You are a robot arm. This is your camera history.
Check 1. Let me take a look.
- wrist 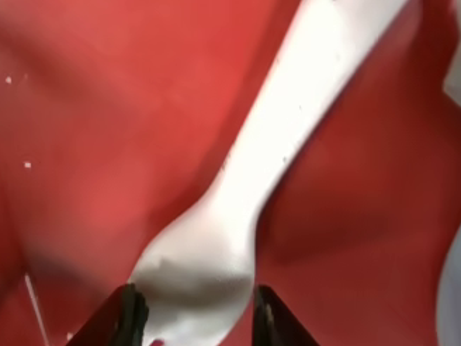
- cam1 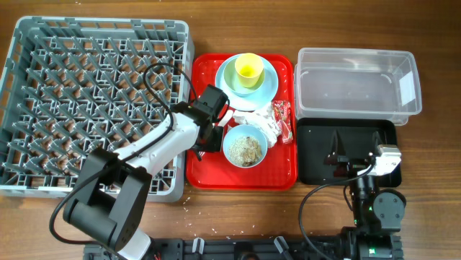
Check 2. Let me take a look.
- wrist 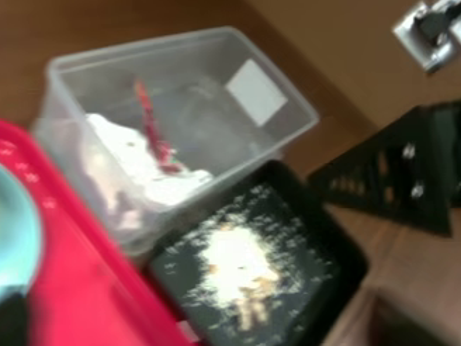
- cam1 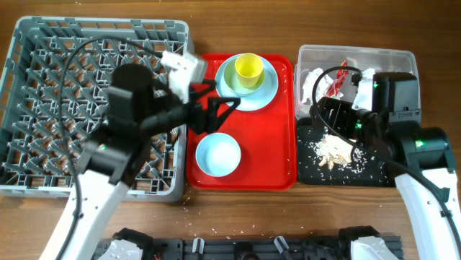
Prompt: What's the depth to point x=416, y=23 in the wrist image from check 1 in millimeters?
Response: about 92 mm

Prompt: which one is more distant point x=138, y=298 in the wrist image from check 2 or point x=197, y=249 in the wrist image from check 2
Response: point x=197, y=249 in the wrist image from check 2

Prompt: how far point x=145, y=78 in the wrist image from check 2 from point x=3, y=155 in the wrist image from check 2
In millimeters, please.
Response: about 195 mm

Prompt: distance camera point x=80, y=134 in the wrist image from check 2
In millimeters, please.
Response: about 409 mm

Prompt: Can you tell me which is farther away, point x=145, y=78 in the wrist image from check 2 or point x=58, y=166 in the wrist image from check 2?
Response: point x=145, y=78 in the wrist image from check 2

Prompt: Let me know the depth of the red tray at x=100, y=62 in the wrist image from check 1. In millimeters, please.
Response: about 89 mm

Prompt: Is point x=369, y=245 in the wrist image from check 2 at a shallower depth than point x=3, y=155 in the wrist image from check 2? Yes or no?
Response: no

